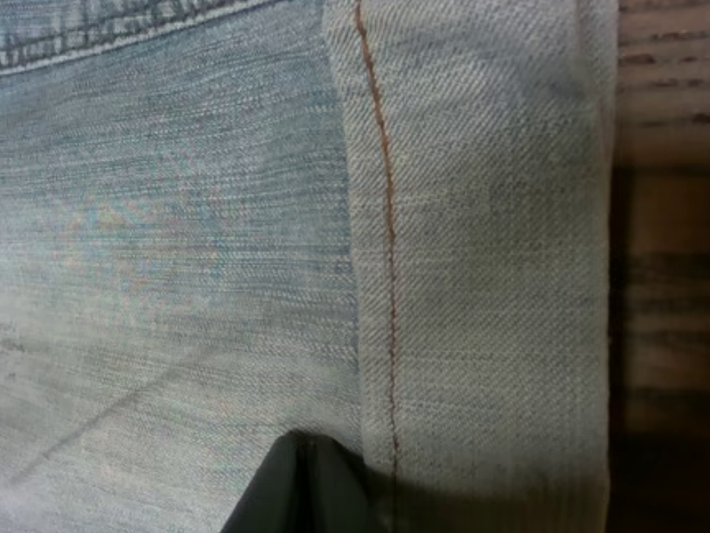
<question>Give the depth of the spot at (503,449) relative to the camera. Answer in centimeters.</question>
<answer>8.1 cm</answer>
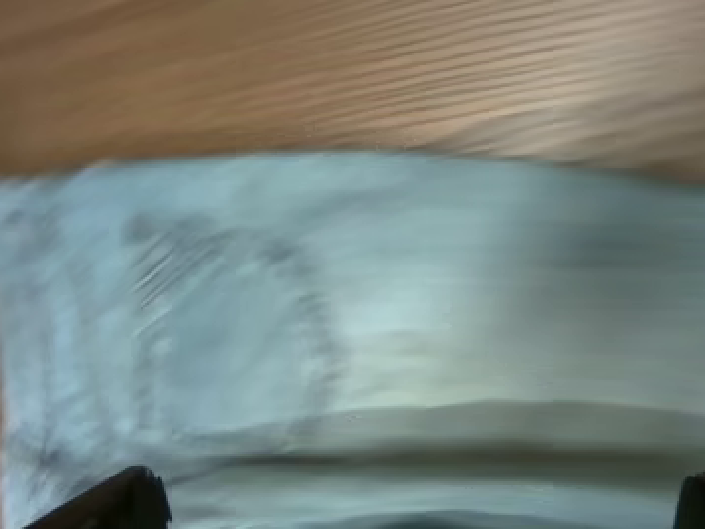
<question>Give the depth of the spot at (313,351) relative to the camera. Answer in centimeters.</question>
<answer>35.1 cm</answer>
